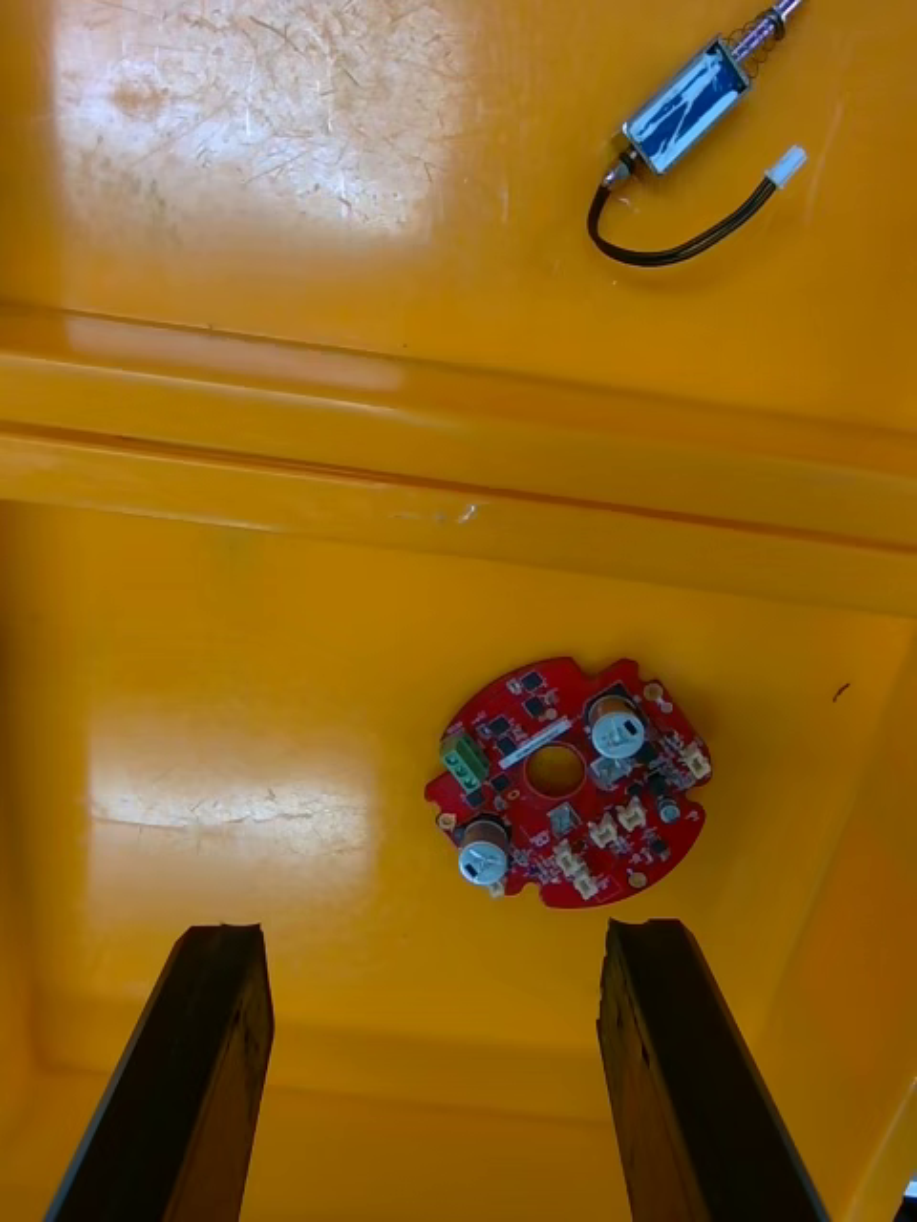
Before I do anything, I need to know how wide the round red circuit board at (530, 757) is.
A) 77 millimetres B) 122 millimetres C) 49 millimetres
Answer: A)
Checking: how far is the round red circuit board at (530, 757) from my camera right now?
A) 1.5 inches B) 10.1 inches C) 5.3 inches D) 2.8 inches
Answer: B)
